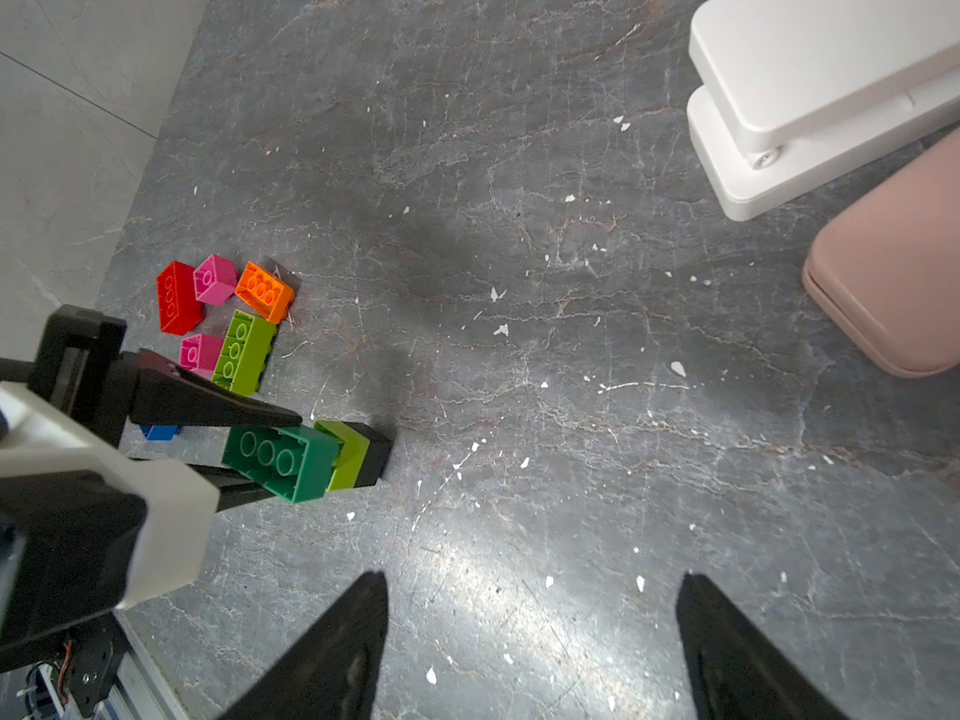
Q1. Using clock directions with 12 straight ahead, is the loose lego at (242, 353) nearer 9 o'clock or 3 o'clock for someone behind the camera facing the same way?
A1. 9 o'clock

Q2. If a fog effect that thickens with distance were added to this image, which of the loose lego at (242, 353) or the dark green brick at (273, 458) would look more washed out?
A2. the loose lego

Q3. Would the dark green brick at (273, 458) take up less of the picture if it were relocated to the loose lego at (242, 353)'s position?
A3. yes

Q4. Which side of the loose lego at (242, 353) do I nudge, right or left, so it ends up farther from the middle of the image?
A4. right

Q5. To tow the dark green brick at (273, 458) toward the nearer side edge of the picture, do you pull it left?
A5. yes

